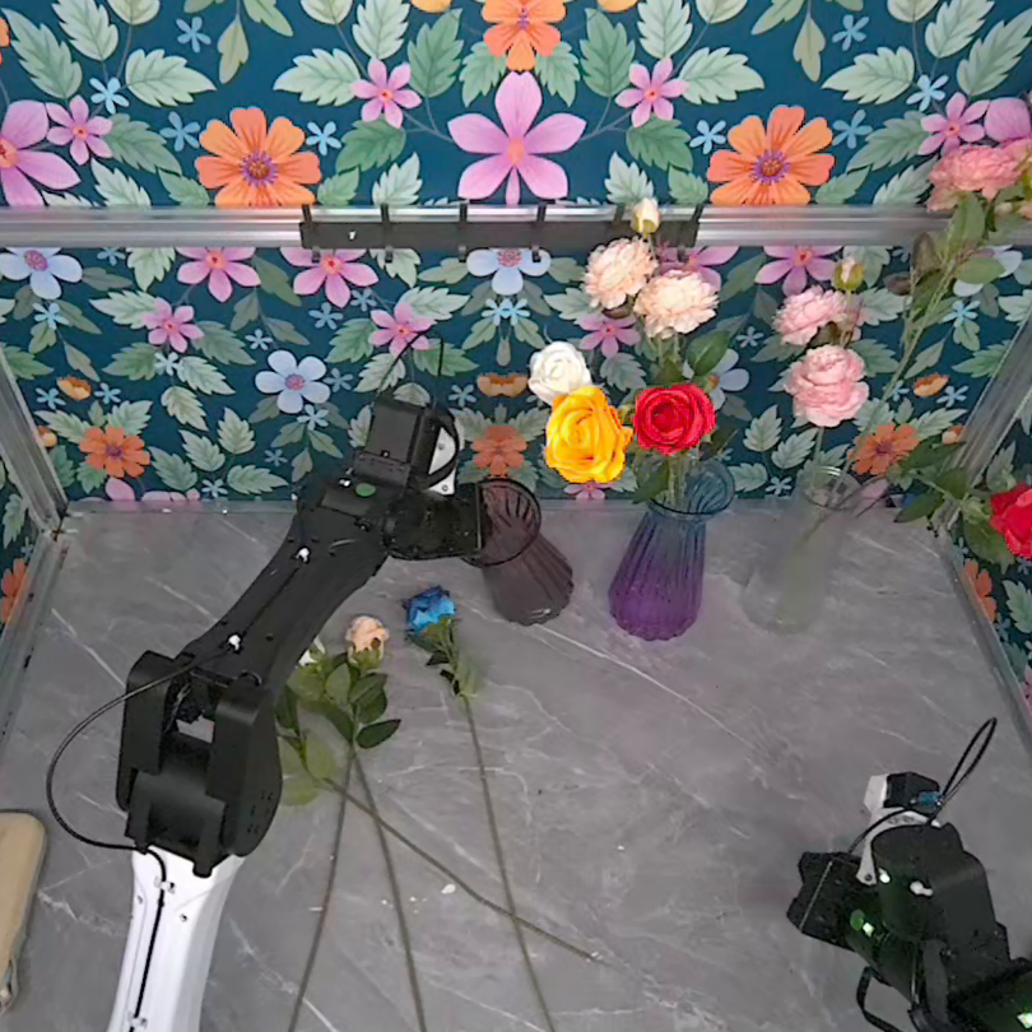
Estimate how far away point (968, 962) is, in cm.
59.9
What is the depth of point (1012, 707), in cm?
108.1
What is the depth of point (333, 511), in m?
0.72
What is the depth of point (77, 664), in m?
1.09
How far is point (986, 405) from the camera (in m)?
1.12
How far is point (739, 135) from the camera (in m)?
0.89
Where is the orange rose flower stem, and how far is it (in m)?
(586, 438), 0.700 m
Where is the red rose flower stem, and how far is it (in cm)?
(1008, 525), 71.6 cm
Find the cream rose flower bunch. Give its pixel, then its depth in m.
(631, 274), 0.880 m
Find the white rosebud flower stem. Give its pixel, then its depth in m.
(556, 367), 0.745 m
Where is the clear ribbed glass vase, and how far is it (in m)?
(809, 559), 1.027 m
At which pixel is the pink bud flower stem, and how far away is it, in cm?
(1030, 170), 86.1 cm
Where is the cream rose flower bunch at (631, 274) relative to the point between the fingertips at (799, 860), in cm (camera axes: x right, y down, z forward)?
-13.8, -53.6, 5.6
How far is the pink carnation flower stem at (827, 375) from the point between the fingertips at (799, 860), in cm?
44.6
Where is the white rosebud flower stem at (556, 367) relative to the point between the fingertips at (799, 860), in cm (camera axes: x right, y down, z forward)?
-22.4, -41.6, -7.9
